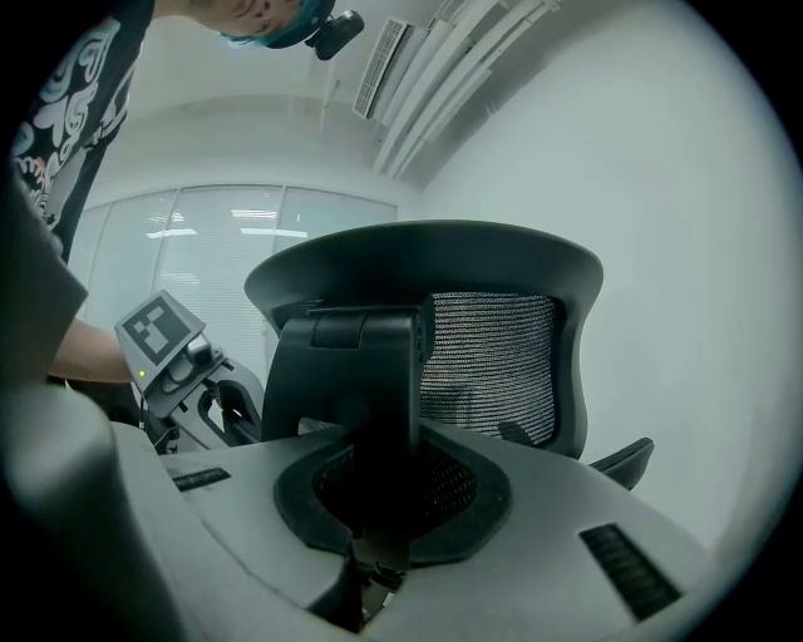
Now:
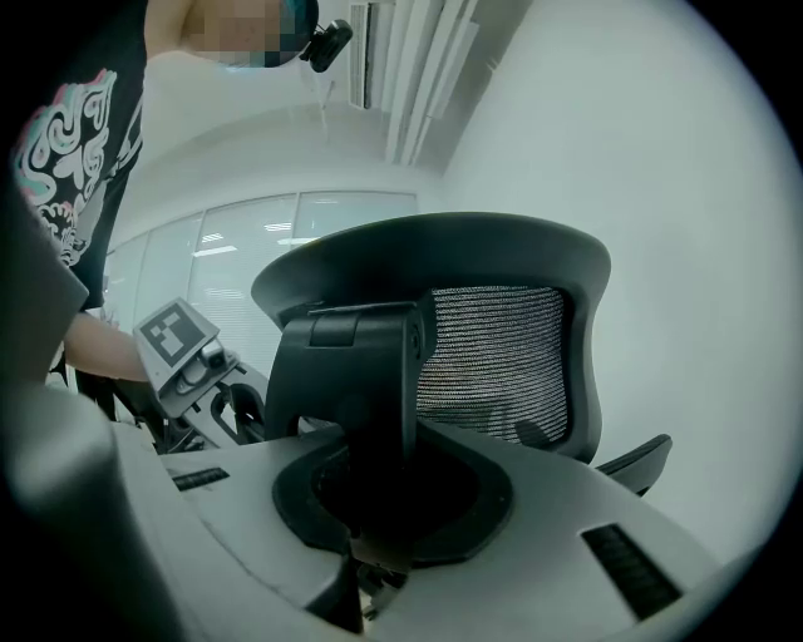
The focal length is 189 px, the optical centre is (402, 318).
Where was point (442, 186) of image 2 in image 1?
[420, 202]
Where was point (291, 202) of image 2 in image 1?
[277, 194]
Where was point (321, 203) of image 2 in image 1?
[308, 201]
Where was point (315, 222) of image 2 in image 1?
[301, 216]
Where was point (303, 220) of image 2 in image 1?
[287, 213]
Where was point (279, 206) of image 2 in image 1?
[263, 196]
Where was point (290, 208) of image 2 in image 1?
[275, 200]
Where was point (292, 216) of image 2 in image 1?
[278, 208]
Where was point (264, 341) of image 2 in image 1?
[240, 337]
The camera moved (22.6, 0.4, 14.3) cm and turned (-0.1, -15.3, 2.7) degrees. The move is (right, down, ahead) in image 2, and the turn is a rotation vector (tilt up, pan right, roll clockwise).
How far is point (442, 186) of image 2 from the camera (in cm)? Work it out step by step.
Same point in image 1: (420, 202)
Lens distortion: too large to triangulate
Estimated depth ≈ 158.5 cm
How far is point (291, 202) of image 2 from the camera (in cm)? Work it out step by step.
Same point in image 1: (277, 194)
Lens distortion: too large to triangulate
Estimated depth ≈ 136.9 cm
